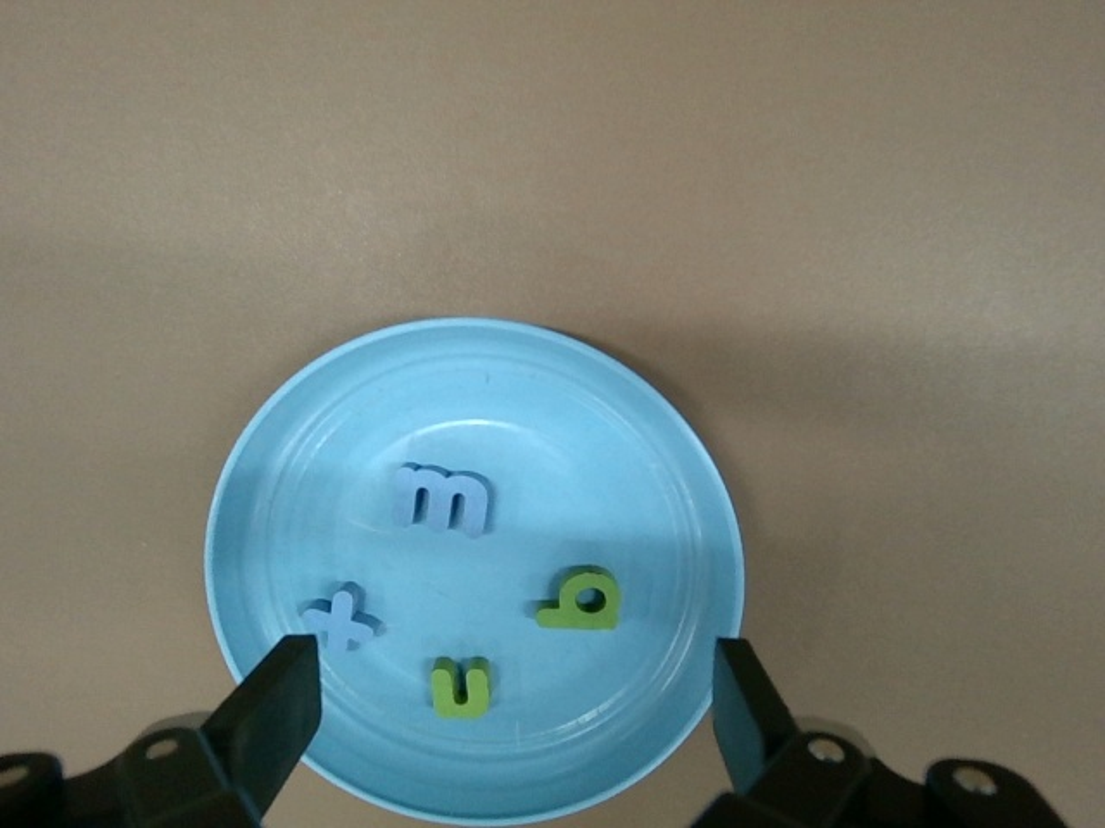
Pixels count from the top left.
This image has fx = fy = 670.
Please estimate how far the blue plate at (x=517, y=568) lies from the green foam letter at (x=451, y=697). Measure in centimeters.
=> ~6.0 cm
